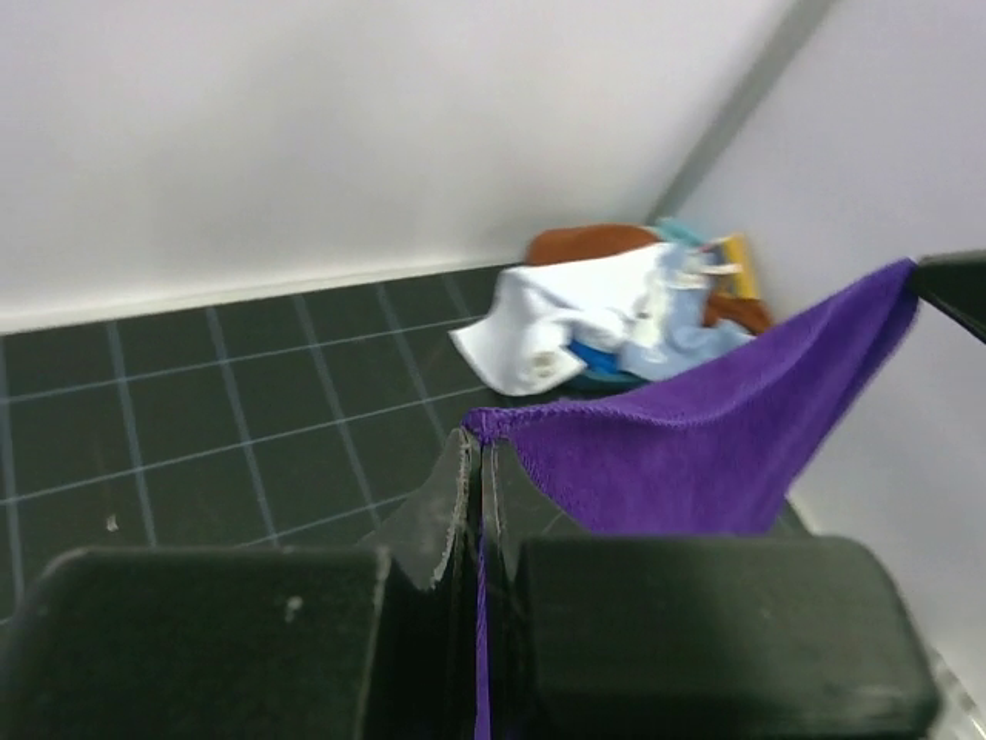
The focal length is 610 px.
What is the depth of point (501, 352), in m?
0.804
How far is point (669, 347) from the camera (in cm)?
84.6
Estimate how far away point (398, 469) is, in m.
0.692
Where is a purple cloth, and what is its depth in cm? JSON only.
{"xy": [697, 454], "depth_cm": 23.1}
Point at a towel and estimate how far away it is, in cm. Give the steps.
Position in the image: (546, 307)
Edges: (453, 341), (631, 314)
Size in pixels = √((631 - 453)² + (341 - 314)²) = 180 px
Real size ≈ 24.7 cm
Depth = focal length × real size / size in pixels = 610 × 24.7 / 180 = 83.7 cm
